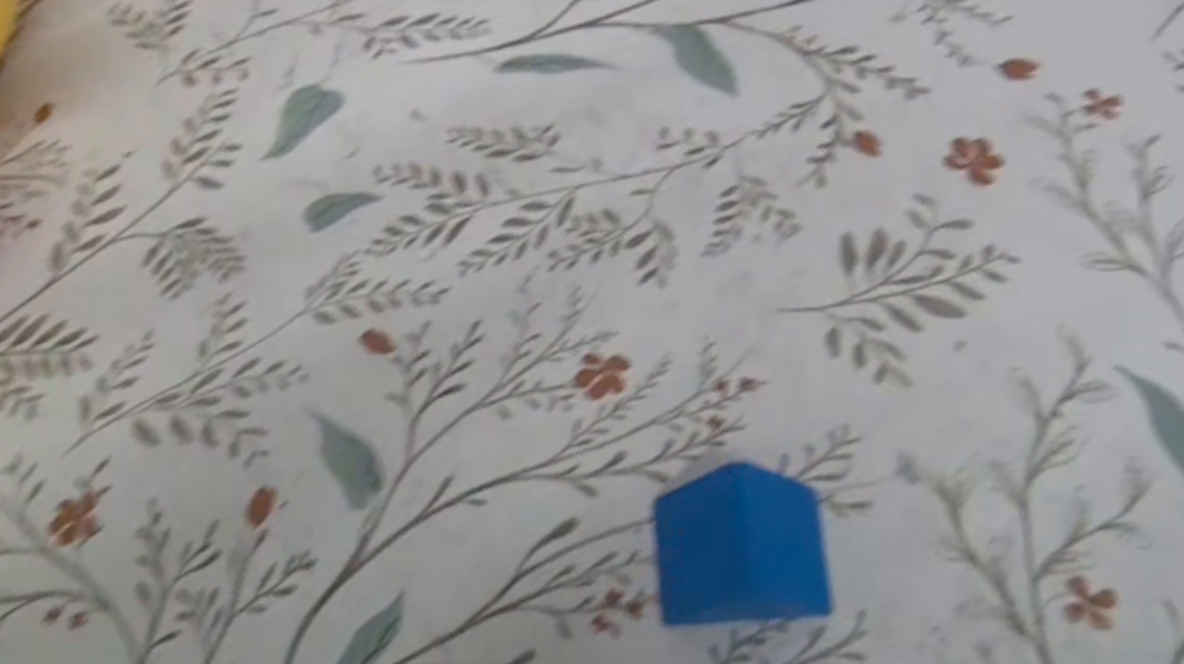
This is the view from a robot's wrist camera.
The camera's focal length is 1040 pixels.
Any idea how wide the blue block @ (x=738, y=530) is (inches)? Digits only. 1.6
